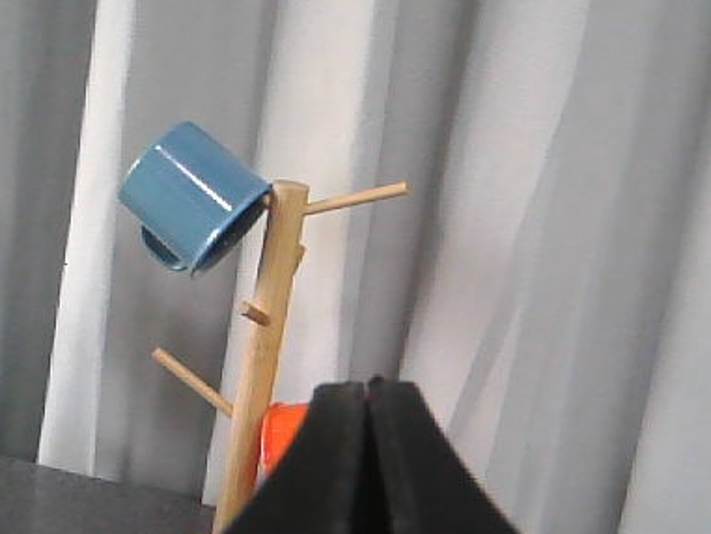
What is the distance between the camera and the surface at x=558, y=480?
699 mm

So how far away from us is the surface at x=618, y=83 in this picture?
598 mm

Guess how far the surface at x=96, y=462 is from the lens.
743 mm

